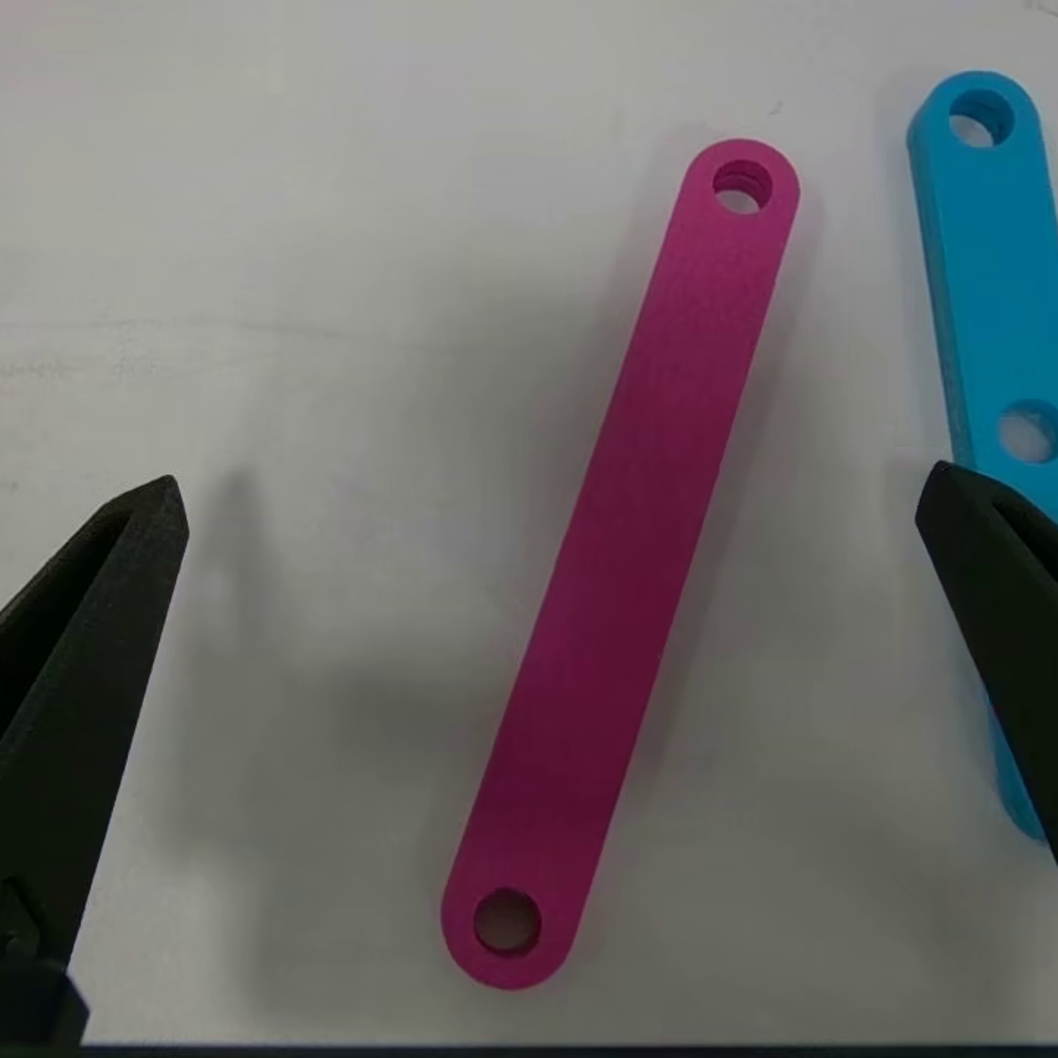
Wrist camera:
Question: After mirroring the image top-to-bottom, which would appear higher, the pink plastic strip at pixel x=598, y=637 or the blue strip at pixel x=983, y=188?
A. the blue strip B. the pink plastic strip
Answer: B. the pink plastic strip

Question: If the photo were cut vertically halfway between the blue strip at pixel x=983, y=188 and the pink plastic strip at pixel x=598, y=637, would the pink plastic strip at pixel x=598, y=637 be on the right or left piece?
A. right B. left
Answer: B. left

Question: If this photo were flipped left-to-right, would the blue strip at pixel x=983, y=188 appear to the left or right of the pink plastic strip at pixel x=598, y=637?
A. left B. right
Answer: A. left

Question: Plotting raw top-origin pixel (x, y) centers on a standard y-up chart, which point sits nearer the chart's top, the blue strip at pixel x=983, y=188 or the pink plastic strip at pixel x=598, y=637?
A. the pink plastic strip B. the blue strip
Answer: A. the pink plastic strip

